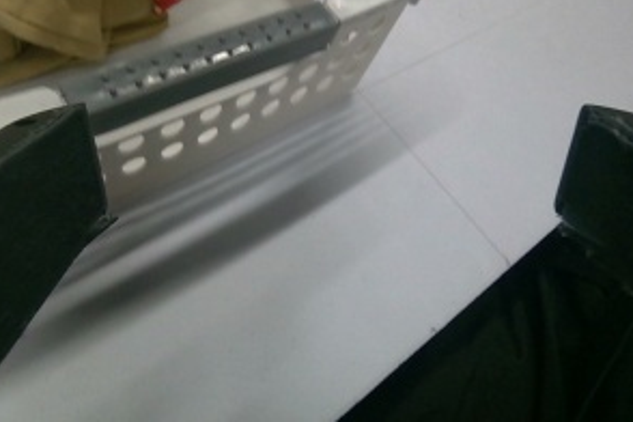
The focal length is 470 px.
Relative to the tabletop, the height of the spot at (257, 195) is 0 mm.
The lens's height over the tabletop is 176 mm.
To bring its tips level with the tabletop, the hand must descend 88 mm.
